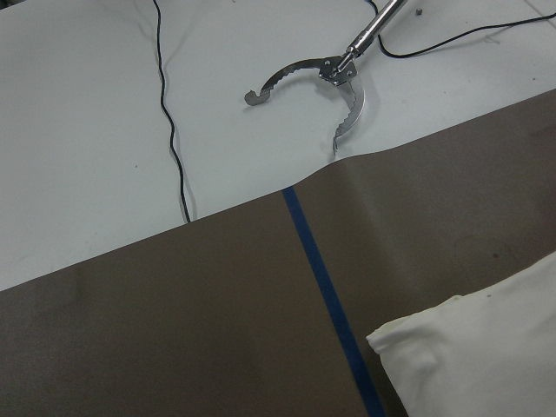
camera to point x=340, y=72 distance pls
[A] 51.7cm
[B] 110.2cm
[A]
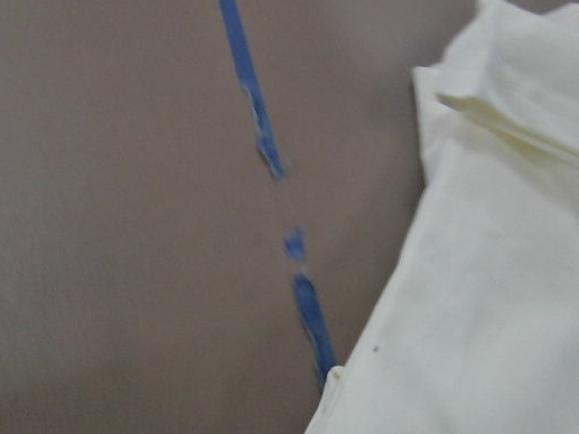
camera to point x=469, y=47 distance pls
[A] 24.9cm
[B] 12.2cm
[A]
